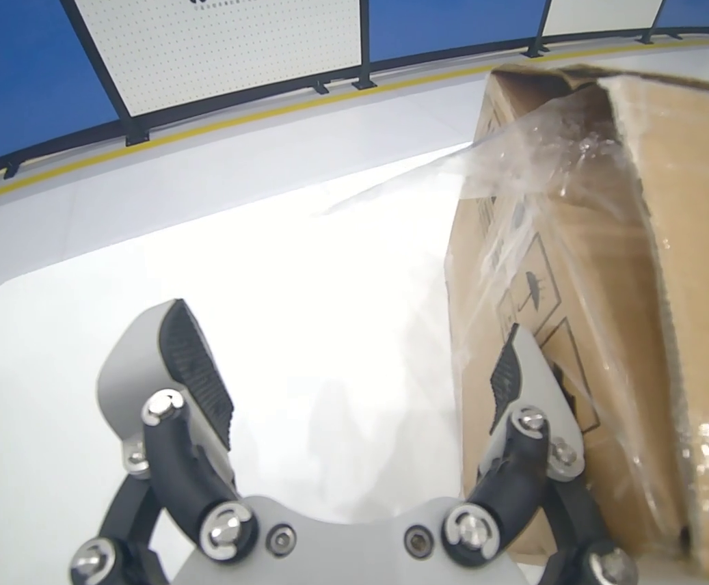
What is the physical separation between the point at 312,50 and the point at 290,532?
2502 mm

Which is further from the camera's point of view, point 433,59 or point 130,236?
point 433,59

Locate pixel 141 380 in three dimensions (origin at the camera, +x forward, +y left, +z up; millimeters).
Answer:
(81, 55, -23)

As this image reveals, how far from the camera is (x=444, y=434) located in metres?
0.219

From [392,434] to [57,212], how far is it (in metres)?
2.024

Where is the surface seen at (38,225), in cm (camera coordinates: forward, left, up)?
(146.0, 148.6, 31.6)

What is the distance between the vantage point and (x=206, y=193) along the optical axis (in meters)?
1.557

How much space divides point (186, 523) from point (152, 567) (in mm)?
21

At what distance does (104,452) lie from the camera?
21.9 centimetres

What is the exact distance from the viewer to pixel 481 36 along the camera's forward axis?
234.6 centimetres

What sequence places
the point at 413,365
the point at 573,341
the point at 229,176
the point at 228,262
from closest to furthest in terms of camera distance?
1. the point at 573,341
2. the point at 413,365
3. the point at 228,262
4. the point at 229,176

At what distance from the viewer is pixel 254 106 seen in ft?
7.011

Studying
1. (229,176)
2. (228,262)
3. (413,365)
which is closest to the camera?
(413,365)

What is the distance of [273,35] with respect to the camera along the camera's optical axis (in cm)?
189.4

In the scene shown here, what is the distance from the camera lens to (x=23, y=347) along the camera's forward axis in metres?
0.277

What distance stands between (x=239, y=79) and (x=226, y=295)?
2.191 metres

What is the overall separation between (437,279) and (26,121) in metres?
2.475

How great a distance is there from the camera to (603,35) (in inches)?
105.46

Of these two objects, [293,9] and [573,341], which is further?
[293,9]

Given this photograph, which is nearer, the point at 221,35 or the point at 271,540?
the point at 271,540

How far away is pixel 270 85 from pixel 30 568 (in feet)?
7.949

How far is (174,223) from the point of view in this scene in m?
1.422

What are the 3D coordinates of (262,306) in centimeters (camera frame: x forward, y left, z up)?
(29.8, 8.4, -1.3)
